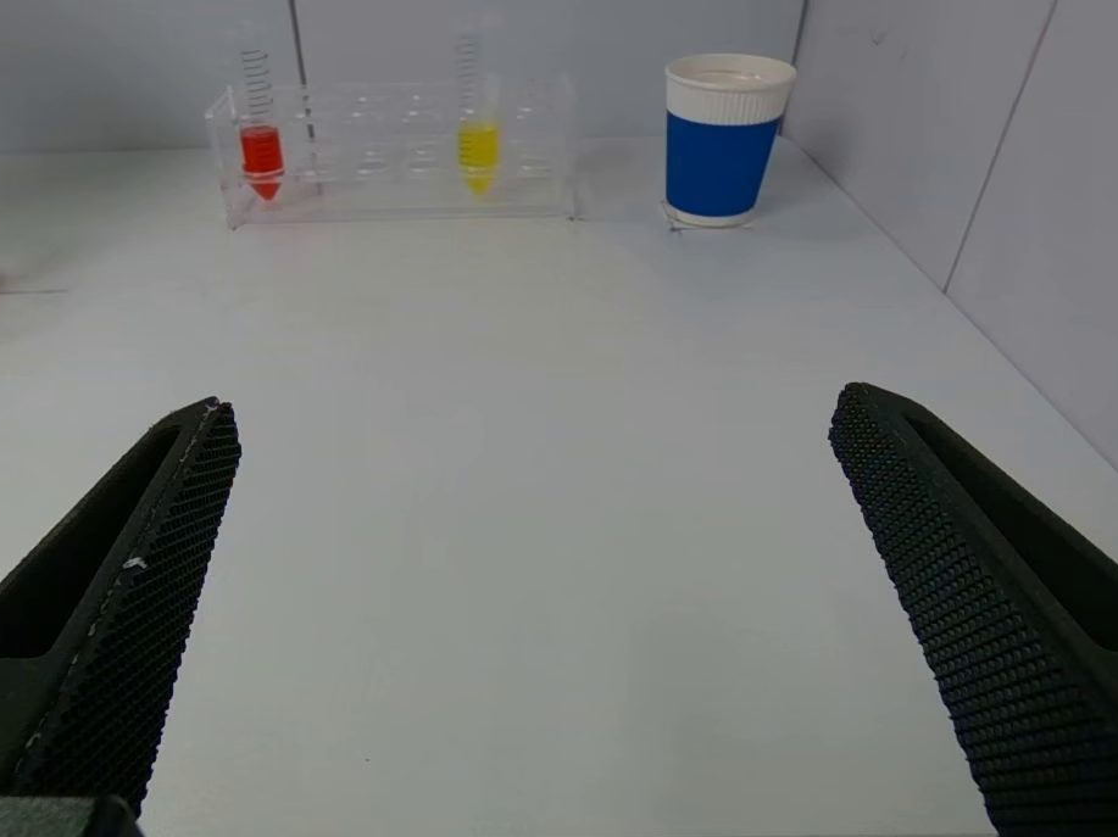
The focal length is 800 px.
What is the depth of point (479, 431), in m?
0.357
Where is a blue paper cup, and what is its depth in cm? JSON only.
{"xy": [697, 193], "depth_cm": 50.5}
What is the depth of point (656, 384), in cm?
38.3
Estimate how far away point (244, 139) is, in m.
0.522
